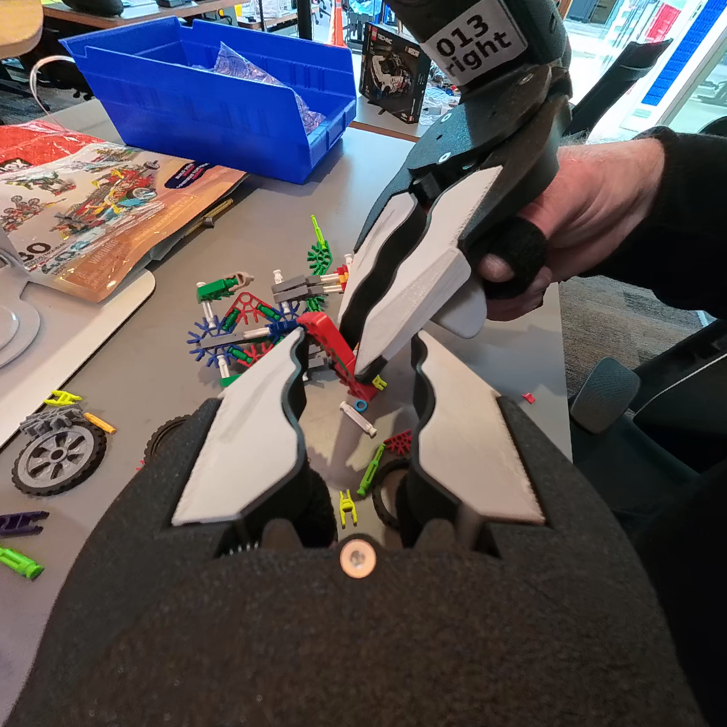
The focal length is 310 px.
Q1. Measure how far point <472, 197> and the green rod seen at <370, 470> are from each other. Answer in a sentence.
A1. It comes to 161 millimeters.

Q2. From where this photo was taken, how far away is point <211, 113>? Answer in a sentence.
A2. Its depth is about 361 millimeters.

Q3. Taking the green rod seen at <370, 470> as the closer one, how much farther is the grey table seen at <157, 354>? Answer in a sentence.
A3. The grey table seen at <157, 354> is 43 millimeters farther back.

